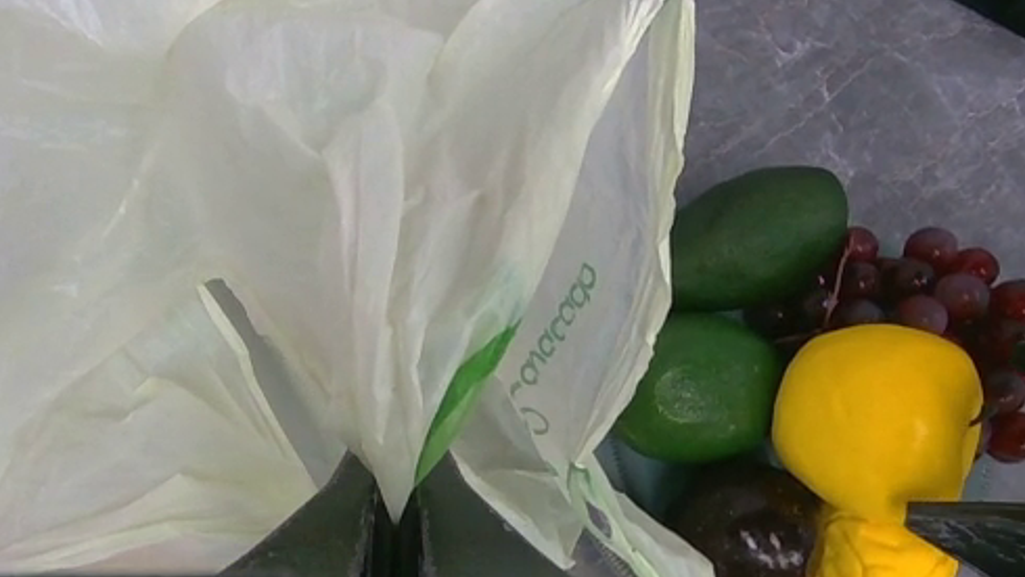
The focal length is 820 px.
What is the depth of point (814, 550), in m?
0.34
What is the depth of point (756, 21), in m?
0.45
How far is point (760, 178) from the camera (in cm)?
35.6
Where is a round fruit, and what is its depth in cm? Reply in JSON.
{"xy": [743, 513], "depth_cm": 33.6}
